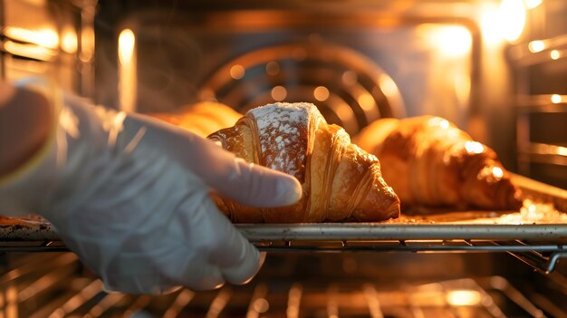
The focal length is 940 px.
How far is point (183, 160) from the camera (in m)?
0.557
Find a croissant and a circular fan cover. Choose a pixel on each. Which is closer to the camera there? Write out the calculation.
Croissant: pixel (312, 165), depth ≈ 61.8 cm
Circular fan cover: pixel (308, 83), depth ≈ 88.7 cm
Depths: 61.8 < 88.7
Closer: croissant
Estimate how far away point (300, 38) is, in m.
0.892
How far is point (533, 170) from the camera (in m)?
0.848
